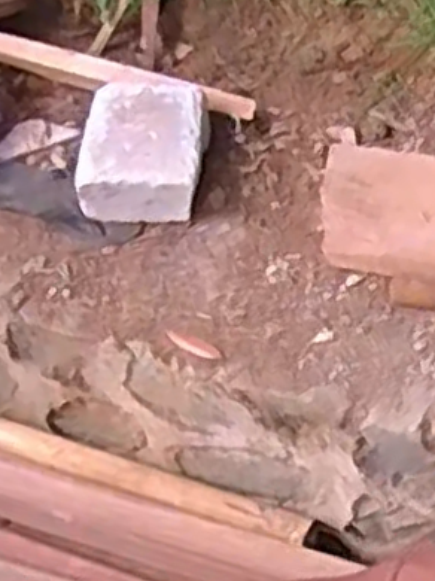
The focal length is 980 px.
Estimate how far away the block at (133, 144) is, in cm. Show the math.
Edges: (141, 81), (141, 223)
True size ≈ 20.8 cm
Size in pixels = 223 − 81 = 142 px
Distance = focal length × true size ÷ size in pixels = 980 × 20.8 ÷ 142 = 143.5 cm
